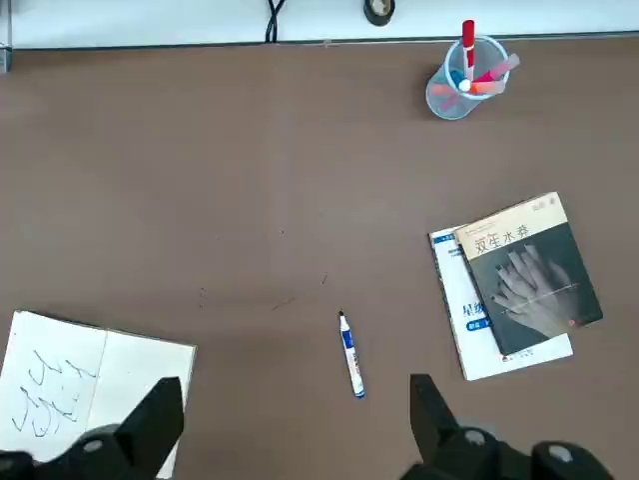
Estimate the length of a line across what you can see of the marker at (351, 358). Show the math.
Actual size ≈ 14.0 cm
Opposite edges: (340, 311), (361, 398)
Size in the image = √((361 - 340)² + (398 - 311)²) = 89 px
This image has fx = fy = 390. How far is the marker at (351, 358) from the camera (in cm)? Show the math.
Distance = focal length · actual size / size in the image = 390 · 14.0 / 89 = 61.3 cm
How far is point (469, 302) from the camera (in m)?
0.601
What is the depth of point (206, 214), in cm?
61.3
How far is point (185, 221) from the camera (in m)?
0.613
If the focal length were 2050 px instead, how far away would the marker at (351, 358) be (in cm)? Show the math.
Distance = focal length · actual size / size in the image = 2050 · 14.0 / 89 = 322.5 cm
